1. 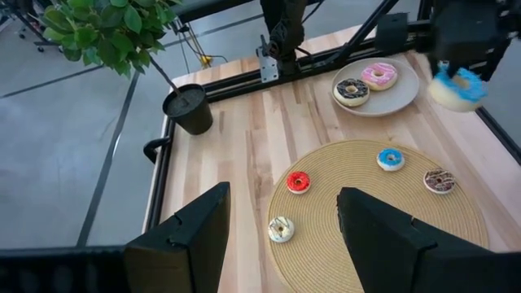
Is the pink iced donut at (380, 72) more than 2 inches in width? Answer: yes
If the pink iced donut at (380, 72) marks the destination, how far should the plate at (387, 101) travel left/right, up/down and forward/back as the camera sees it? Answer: left 0.2 inches / up 2.9 inches / forward 1.0 inches
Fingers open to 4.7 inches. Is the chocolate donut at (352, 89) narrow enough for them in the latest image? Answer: yes
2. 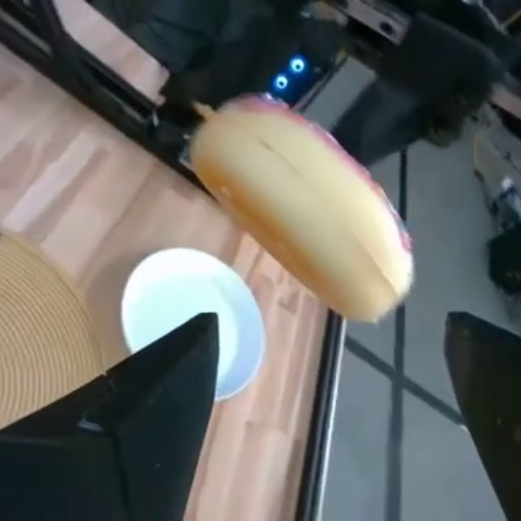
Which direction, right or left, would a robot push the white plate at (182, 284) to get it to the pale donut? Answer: right
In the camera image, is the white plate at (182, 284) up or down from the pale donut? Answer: down
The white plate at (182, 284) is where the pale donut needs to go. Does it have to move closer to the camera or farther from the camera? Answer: farther
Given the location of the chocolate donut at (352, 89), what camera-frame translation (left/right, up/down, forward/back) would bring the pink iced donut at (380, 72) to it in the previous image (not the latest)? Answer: left 2.9 inches / down 1.6 inches / back 0.2 inches
